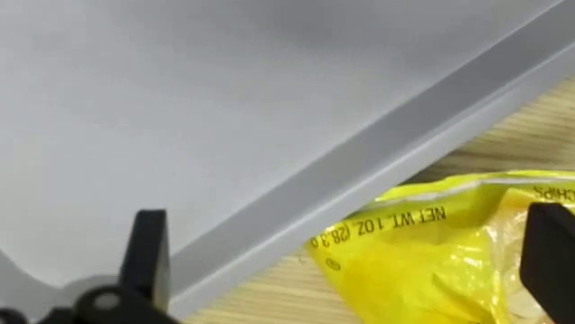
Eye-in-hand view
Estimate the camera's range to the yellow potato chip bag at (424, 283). 287 mm.
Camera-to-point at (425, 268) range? 285 mm.
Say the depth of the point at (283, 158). 271 mm.
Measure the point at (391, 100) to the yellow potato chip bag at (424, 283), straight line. 81 mm.
